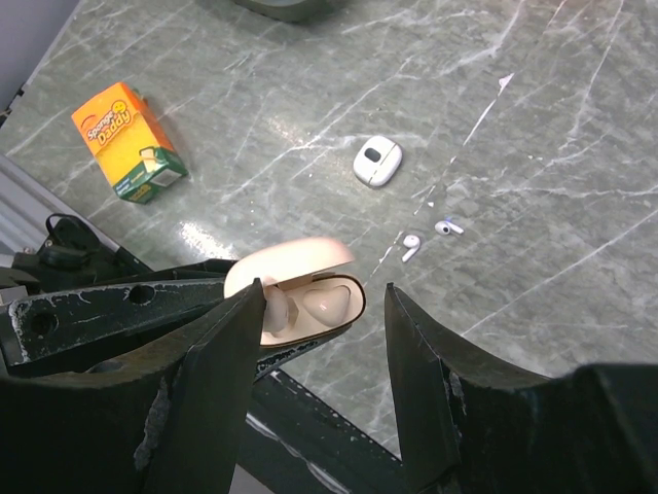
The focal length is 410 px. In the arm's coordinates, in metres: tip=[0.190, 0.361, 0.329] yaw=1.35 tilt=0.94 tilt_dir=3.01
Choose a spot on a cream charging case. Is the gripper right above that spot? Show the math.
Cream charging case: pixel (293, 267)
Spot straight below the gripper: (327, 292)
Offset right in the picture: about -0.010 m
Offset up in the picture: about 0.010 m
Picture right, in the arm's axes = (cos(yaw), sin(yaw)) = (cos(1.35), sin(1.35)) = (0.219, 0.976)
Picture up, in the arm's axes = (-sin(yaw), cos(yaw)) = (-0.976, 0.219)
Move = offset right * picture right + offset up * picture up = -0.010 * (0.219, 0.976) + 0.010 * (-0.976, 0.219) = (-0.012, -0.008) m
Target = tip + move = (0.190, 0.361) + (-0.012, -0.008) = (0.178, 0.353) m
Length of the move = sqrt((-0.012)^2 + (-0.008)^2) = 0.014 m
Lined up (within 0.02 m)? 0.014 < 0.02, so yes
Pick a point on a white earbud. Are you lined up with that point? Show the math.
White earbud: pixel (412, 242)
Spot straight below the gripper: (327, 292)
Offset right in the picture: about 0.048 m
Offset up in the picture: about 0.037 m
Picture right, in the arm's axes = (cos(yaw), sin(yaw)) = (cos(1.35), sin(1.35)) = (0.219, 0.976)
Picture up, in the arm's axes = (-sin(yaw), cos(yaw)) = (-0.976, 0.219)
Move = offset right * picture right + offset up * picture up = 0.048 * (0.219, 0.976) + 0.037 * (-0.976, 0.219) = (-0.026, 0.055) m
Target = tip + move = (0.190, 0.361) + (-0.026, 0.055) = (0.164, 0.416) m
Length of the move = sqrt((-0.026)^2 + 0.055^2) = 0.061 m
Lined up (within 0.02 m)? 0.061 >= 0.02, so no
